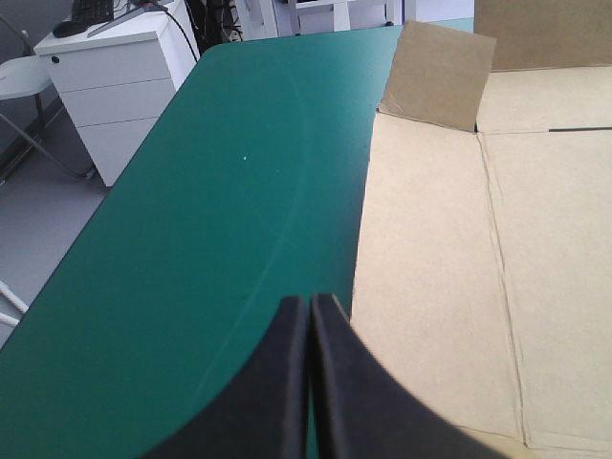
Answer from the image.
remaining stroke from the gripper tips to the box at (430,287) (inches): 7.3
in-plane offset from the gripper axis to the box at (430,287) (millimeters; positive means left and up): -89, -98
